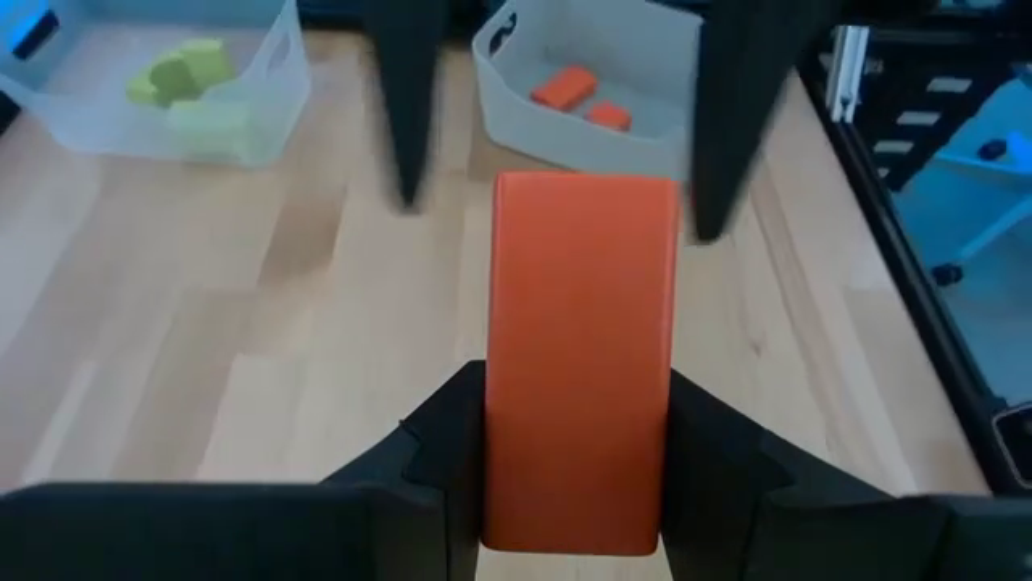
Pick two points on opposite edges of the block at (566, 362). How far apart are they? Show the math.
Real size ≈ 3.1 cm
Opposite edges: (488, 359), (670, 368)
Size in the image = √((670 − 488)² + (368 − 359)²) = 182 px
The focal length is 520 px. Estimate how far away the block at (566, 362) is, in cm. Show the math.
Distance = focal length × real size ÷ size in the image = 520 × 3.1 ÷ 182 = 8.9 cm
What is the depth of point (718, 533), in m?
0.070
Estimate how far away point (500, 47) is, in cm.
43.7
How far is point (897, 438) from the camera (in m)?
0.330
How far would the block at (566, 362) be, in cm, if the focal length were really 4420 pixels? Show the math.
Distance = focal length × real size ÷ size in the image = 4420 × 3.1 ÷ 182 = 75.3 cm
